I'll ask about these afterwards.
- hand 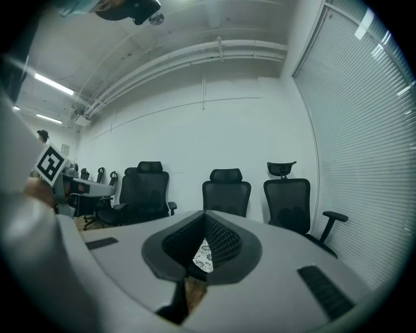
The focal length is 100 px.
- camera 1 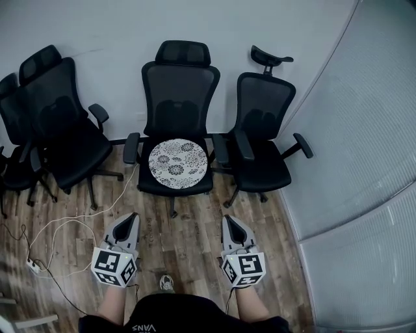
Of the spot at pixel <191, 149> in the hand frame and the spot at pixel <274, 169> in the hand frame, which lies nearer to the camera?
spot at pixel <274, 169> in the hand frame
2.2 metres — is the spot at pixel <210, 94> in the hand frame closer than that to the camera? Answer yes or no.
yes
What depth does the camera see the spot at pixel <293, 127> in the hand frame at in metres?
1.02
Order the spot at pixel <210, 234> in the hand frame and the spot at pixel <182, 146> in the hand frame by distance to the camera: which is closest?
spot at pixel <210, 234> in the hand frame
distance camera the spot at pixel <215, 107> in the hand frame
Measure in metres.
1.28
